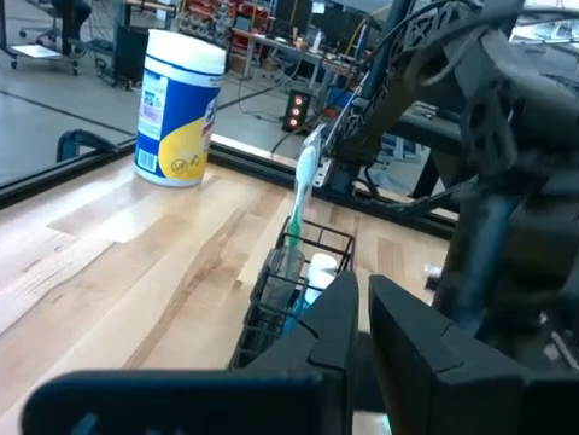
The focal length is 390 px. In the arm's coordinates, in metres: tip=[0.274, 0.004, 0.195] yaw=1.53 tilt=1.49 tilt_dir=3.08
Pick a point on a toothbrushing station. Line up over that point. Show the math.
Toothbrushing station: pixel (296, 288)
Spot straight below the gripper: below the image
Gap right in the image ≈ 0.003 m
Gap up in the image ≈ 0.196 m
Image right, in the arm's axes = (cos(yaw), sin(yaw)) = (cos(1.53), sin(1.53)) = (0.041, 0.999)
Image up, in the arm's axes = (-sin(yaw), cos(yaw)) = (-0.999, 0.041)
Move = gap right × image right + gap up × image up = 0.003 × (0.041, 0.999) + 0.196 × (-0.999, 0.041) = (-0.196, 0.011) m
Target = tip + move = (0.274, 0.004) + (-0.196, 0.011) = (0.078, 0.015) m
Length of the move = √((-0.196)² + 0.011²) = 0.196 m
Lined up already (within 0.02 m)? 0.196 ≥ 0.02, so no
